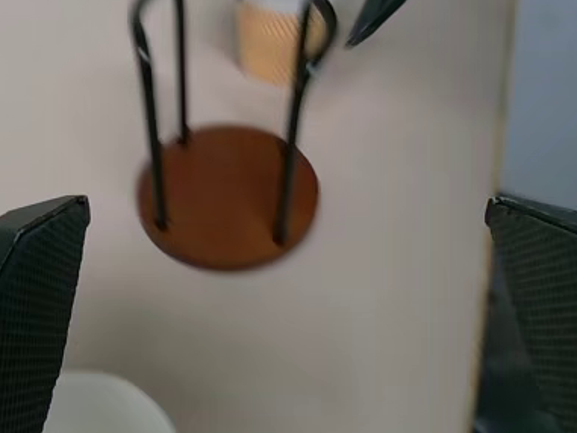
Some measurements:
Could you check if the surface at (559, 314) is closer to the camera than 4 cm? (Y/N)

N.

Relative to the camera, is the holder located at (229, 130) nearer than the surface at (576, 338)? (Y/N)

N.

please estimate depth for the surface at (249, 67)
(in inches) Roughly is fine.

I'd say 16 in.

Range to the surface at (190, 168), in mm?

About 344 mm.

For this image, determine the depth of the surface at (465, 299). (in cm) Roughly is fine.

About 32 cm.

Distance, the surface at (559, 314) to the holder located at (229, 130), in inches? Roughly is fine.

Around 12 in, point to point.

